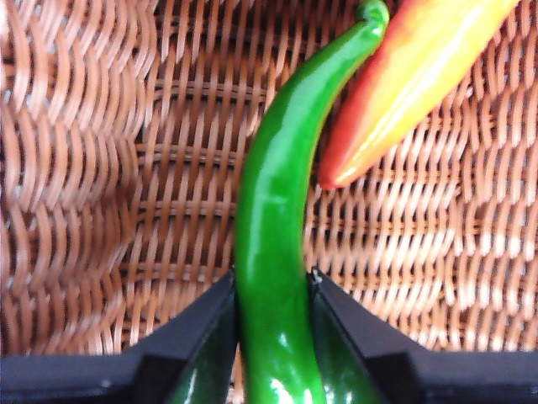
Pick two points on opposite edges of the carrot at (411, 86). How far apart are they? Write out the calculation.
Actual size: about 2.8 cm
Endpoints: (370, 57), (436, 104)
Size in the image = sqrt((436 - 370)^2 + (104 - 57)^2) = 81 px
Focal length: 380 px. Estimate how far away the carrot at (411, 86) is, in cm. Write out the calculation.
Distance = focal length * actual size / size in the image = 380 * 2.8 / 81 = 13.1 cm
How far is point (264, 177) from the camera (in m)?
0.105
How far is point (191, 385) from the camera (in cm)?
7.5
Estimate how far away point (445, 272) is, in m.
0.168
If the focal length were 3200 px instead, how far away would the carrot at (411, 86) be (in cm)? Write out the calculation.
Distance = focal length * actual size / size in the image = 3200 * 2.8 / 81 = 110.6 cm
